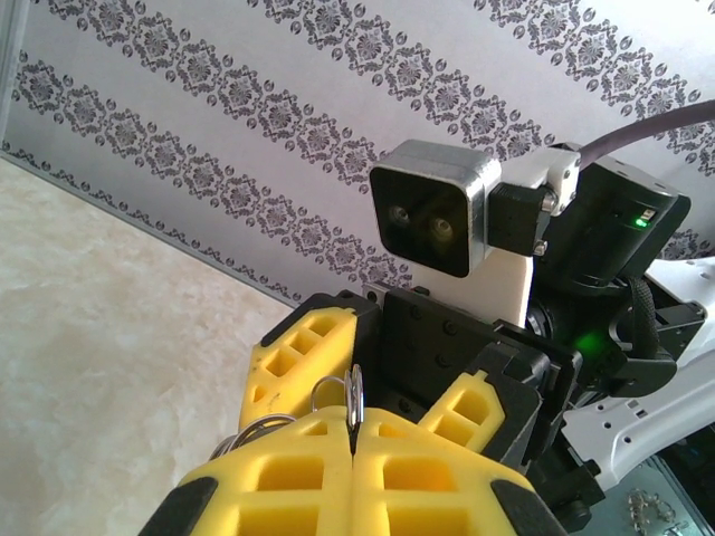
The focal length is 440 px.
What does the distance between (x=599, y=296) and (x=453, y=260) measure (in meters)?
0.123

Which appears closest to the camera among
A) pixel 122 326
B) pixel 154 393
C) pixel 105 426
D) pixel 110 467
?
pixel 110 467

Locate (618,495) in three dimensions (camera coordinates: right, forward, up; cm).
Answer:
(41.2, 66.7, -34.3)

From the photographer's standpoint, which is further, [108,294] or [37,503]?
[108,294]

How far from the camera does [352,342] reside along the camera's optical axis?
0.178 m

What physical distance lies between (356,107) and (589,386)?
1.502 feet

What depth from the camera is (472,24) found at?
0.530 metres

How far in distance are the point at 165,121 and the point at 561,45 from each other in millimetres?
524

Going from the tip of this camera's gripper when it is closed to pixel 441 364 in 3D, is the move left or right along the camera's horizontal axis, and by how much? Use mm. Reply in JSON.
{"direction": "right", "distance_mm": 37}

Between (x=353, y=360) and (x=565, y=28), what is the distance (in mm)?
545

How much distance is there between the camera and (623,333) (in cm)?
23.7

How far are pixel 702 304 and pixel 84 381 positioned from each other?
1.512 feet

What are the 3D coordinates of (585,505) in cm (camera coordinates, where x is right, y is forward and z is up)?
(20.9, 38.5, -20.7)

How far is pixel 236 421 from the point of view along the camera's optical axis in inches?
16.61

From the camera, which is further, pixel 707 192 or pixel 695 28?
pixel 707 192

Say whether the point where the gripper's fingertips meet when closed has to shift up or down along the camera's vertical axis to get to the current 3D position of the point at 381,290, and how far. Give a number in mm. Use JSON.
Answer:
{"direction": "up", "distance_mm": 26}

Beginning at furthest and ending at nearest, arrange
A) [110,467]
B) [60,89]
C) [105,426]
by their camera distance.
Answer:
1. [60,89]
2. [105,426]
3. [110,467]

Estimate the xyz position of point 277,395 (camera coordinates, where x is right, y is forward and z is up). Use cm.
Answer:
(-2.5, 15.1, -4.3)

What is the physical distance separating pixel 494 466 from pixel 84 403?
15.14 inches

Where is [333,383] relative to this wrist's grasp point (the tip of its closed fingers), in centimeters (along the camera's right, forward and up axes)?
(-0.7, 8.0, -1.0)

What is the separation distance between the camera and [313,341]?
169 mm

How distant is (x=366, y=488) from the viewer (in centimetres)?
6.2

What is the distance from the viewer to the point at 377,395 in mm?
203

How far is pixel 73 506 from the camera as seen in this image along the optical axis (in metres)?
0.298

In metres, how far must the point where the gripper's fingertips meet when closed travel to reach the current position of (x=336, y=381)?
0.083

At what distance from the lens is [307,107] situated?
58.5 cm

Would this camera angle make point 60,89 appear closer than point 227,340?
No
